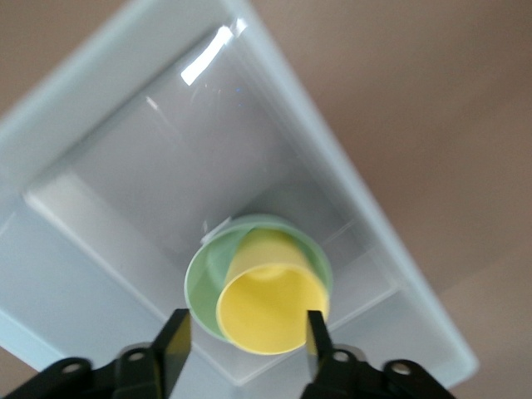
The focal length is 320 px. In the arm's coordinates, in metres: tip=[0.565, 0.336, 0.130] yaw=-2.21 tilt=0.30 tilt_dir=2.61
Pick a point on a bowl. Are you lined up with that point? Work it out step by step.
Bowl: pixel (208, 266)
Where the gripper would land: (249, 262)
Offset right in the picture: about -0.043 m
Offset up in the picture: about -0.051 m
Picture right, in the arm's axes = (cos(yaw), sin(yaw)) = (cos(-2.21), sin(-2.21)) = (-0.597, -0.803)
Picture up, in the arm's axes = (-sin(yaw), cos(yaw)) = (0.803, -0.597)
Move = offset right * picture right + offset up * picture up = -0.043 * (-0.597, -0.803) + (-0.051) * (0.803, -0.597) = (-0.015, 0.065) m
New position = tip + move = (0.565, 0.336) + (-0.015, 0.065) = (0.550, 0.401) m
Length of the move = sqrt((-0.015)^2 + 0.065^2) = 0.067 m
Lined up (within 0.02 m)? 0.067 >= 0.02, so no
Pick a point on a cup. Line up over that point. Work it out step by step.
Cup: pixel (270, 299)
Where the gripper would land: (249, 262)
Offset right in the picture: about 0.014 m
Offset up in the picture: about -0.062 m
Picture right, in the arm's axes = (cos(yaw), sin(yaw)) = (cos(-2.21), sin(-2.21)) = (-0.597, -0.803)
Picture up, in the arm's axes = (-sin(yaw), cos(yaw)) = (0.803, -0.597)
Move = offset right * picture right + offset up * picture up = 0.014 * (-0.597, -0.803) + (-0.062) * (0.803, -0.597) = (-0.058, 0.026) m
New position = tip + move = (0.565, 0.336) + (-0.058, 0.026) = (0.507, 0.362) m
Length of the move = sqrt((-0.058)^2 + 0.026^2) = 0.064 m
Lined up before the move (within 0.02 m)? 0.064 >= 0.02, so no
